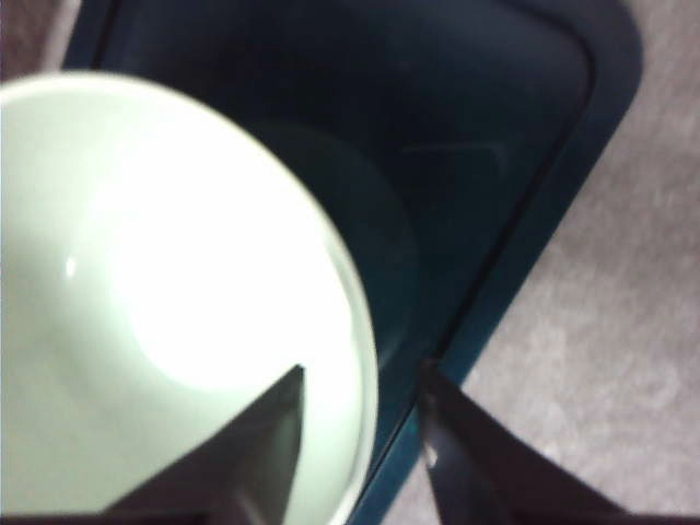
1. Along the viewing direction, how far away is pixel (x=143, y=428)?
16.3 centimetres
2. Camera-to-pixel (x=341, y=282) range?
10.0 centimetres
3. Is it the case that pixel (x=443, y=459) is closer to the camera than pixel (x=362, y=197)? Answer yes or no.
yes
4. Roughly how far is pixel (x=362, y=197) from pixel (x=443, y=459) in the actual scene?
8.1 centimetres
5. Check: pixel (x=427, y=62) nearer than 20 centimetres to camera? Answer yes or no.
yes
